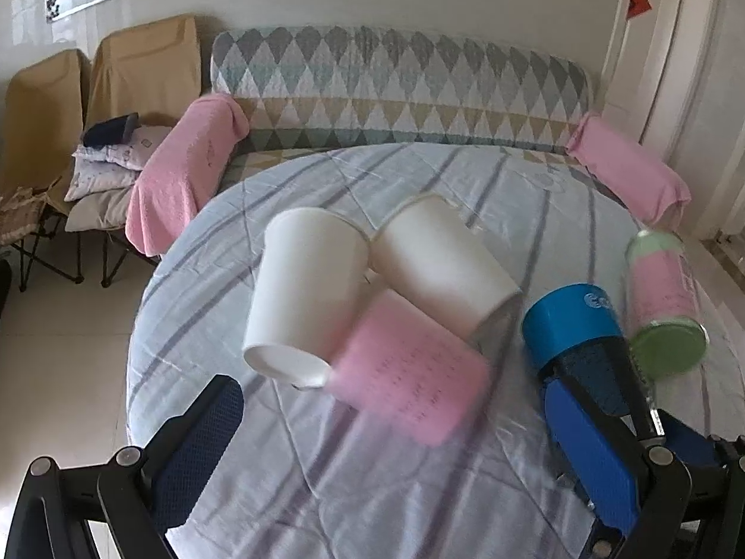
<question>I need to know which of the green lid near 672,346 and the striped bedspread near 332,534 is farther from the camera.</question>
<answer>The green lid is the more distant one.</answer>
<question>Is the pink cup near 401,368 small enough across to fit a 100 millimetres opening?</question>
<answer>Yes.</answer>
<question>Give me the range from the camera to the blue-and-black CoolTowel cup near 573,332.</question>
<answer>I'd estimate 18.0 centimetres.</answer>
